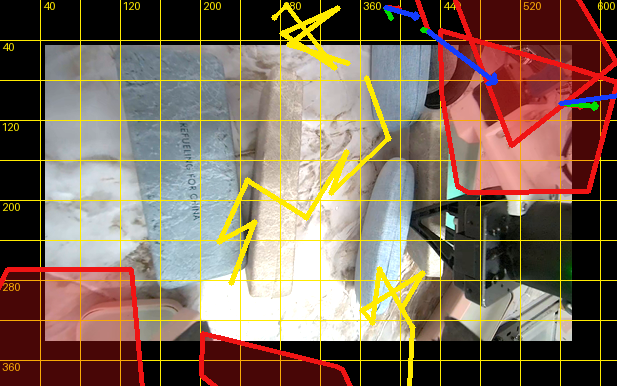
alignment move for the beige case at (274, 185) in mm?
Left 37 millimetres, up 20 millimetres.
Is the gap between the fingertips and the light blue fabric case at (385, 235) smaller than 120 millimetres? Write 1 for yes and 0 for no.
0
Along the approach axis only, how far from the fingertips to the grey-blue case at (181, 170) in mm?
97 millimetres.
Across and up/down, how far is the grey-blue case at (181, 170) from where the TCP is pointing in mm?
Left 105 millimetres, up 29 millimetres.
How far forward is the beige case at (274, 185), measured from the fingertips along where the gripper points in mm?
91 millimetres.
